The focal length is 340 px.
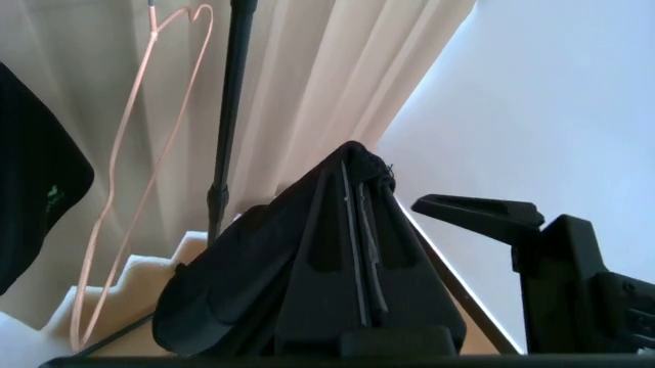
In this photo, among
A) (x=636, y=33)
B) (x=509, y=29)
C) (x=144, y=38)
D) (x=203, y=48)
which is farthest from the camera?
(x=509, y=29)

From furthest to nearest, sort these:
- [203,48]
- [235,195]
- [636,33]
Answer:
[235,195]
[636,33]
[203,48]

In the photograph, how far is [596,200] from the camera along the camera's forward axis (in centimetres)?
98.1

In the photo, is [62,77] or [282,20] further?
[282,20]

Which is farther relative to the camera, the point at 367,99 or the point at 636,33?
the point at 367,99

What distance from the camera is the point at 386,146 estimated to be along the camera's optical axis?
1.56 m

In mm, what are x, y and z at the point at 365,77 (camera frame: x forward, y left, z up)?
(1053, -128, 332)

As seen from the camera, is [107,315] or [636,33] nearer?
[636,33]

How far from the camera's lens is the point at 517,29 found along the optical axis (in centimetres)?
98.3

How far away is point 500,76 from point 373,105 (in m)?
0.43

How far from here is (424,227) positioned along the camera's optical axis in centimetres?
157.9

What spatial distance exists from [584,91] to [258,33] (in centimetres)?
88.1

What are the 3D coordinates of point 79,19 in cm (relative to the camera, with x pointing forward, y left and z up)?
(47.6, 35.2, 23.3)

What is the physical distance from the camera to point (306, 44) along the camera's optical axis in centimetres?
77.1

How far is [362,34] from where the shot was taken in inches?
34.07

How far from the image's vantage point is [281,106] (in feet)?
3.04

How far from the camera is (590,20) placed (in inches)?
33.61

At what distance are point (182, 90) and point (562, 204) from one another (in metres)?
1.15

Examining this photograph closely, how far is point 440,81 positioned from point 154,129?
0.99 metres

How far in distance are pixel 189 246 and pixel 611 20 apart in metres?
1.49

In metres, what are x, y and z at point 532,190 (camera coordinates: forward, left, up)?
(1.113, -0.694, -0.027)

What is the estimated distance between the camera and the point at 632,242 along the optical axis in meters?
0.95

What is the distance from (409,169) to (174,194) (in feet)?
3.19
